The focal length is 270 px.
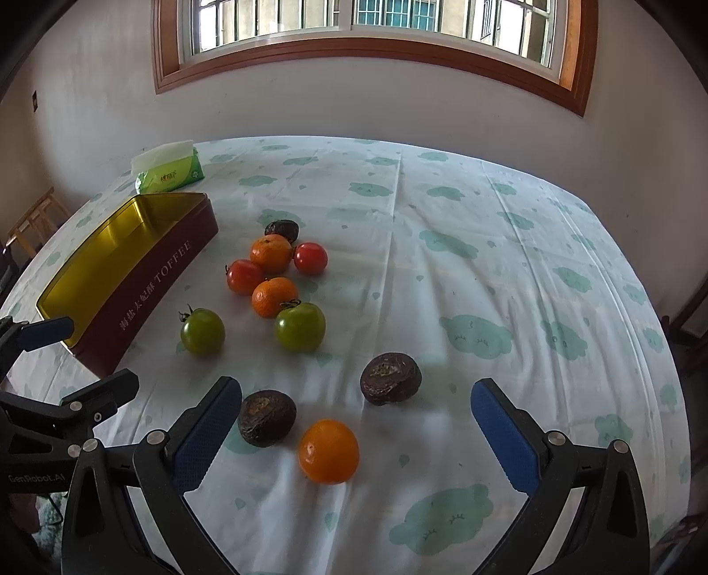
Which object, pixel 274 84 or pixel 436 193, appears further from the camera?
pixel 274 84

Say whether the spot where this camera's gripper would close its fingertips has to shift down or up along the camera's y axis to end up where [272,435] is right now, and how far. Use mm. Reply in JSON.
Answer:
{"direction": "down", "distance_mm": 42}

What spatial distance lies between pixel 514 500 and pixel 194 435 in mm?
197

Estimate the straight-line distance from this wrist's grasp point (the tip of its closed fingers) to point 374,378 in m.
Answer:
0.044

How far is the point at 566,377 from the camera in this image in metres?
0.189

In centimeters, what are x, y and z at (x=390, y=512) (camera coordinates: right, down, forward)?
(2.1, 13.0, 12.9)

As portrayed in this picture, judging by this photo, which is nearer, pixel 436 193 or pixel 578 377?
pixel 578 377

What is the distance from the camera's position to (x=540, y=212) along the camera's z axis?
39.1 cm

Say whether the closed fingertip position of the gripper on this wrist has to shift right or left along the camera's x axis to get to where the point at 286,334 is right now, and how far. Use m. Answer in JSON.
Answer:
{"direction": "left", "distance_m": 0.049}

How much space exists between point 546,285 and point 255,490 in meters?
0.347

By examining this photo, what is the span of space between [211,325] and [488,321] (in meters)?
0.234

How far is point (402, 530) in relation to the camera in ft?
0.394

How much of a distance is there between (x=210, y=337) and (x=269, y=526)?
13.9 cm

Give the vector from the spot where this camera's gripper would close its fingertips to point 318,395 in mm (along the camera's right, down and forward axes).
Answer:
(-27, 30, 52)

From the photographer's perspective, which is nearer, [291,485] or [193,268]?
[291,485]

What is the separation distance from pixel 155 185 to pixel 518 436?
0.572 m

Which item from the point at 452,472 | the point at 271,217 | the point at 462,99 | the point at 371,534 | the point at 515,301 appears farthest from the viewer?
the point at 462,99

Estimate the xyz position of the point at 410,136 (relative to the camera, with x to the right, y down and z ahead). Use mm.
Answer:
(167, -496, 708)

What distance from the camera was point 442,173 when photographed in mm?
448

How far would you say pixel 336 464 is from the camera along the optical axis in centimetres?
12.9

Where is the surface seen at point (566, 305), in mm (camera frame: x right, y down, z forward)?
(243, 6, 246)

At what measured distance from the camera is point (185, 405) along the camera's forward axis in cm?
16.5

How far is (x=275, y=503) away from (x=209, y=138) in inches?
44.29

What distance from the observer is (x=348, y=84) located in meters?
0.619

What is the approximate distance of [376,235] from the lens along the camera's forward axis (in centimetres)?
30.3

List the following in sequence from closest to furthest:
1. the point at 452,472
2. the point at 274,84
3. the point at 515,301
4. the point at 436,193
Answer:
the point at 452,472
the point at 515,301
the point at 436,193
the point at 274,84

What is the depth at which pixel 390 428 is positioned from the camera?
167 mm
